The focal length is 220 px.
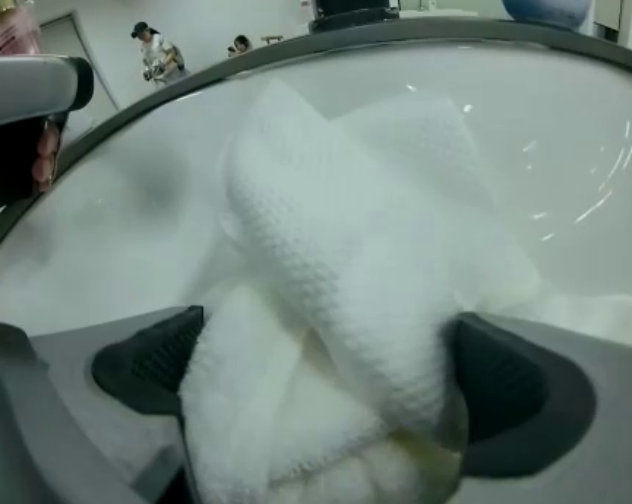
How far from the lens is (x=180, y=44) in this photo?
2.20 meters

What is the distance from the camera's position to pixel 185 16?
1835 mm

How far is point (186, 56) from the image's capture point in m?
2.36

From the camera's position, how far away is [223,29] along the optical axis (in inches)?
78.97
